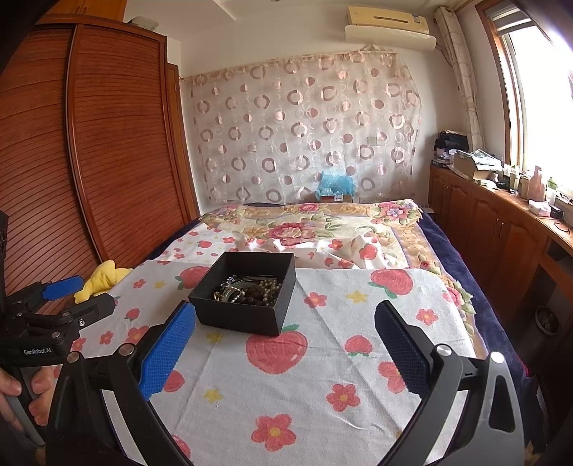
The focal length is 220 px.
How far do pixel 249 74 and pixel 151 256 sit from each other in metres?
1.869

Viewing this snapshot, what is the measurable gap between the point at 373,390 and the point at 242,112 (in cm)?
227.2

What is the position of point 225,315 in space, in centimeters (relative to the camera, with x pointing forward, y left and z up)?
(27.9, 8.1, -10.0)

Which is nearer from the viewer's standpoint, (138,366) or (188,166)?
(138,366)

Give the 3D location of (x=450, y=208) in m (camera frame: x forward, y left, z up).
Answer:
(1.474, -1.401, 0.280)

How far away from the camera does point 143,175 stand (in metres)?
0.990

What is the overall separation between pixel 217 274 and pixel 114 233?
0.828 meters

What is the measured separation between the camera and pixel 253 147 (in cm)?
203.4

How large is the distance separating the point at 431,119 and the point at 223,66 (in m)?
2.152

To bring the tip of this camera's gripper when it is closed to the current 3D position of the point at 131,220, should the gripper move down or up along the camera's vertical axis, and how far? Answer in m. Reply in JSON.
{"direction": "up", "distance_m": 0.146}

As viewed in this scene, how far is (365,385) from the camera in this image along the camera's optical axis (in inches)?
7.70

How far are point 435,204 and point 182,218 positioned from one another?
7.201ft

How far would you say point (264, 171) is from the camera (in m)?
2.133

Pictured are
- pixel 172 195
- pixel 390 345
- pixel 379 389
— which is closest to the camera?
pixel 390 345

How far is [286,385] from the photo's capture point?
0.692ft

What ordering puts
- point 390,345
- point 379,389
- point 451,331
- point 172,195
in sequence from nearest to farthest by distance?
1. point 390,345
2. point 379,389
3. point 451,331
4. point 172,195

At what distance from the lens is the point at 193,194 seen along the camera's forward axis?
2.304 meters

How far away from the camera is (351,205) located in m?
1.376

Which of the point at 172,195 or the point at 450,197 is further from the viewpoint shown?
the point at 450,197

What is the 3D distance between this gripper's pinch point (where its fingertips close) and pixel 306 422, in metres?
0.152

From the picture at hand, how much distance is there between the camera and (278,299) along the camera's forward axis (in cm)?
27.2

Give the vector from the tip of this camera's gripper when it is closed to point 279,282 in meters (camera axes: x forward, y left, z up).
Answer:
(0.244, 0.012, -0.033)

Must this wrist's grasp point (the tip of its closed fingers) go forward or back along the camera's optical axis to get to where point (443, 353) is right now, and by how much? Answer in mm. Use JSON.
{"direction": "back", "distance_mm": 72}

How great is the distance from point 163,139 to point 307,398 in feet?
4.716

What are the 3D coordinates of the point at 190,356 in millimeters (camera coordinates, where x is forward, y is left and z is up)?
(252, 130, -156)

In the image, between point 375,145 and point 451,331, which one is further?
point 375,145

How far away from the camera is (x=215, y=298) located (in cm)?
33.5
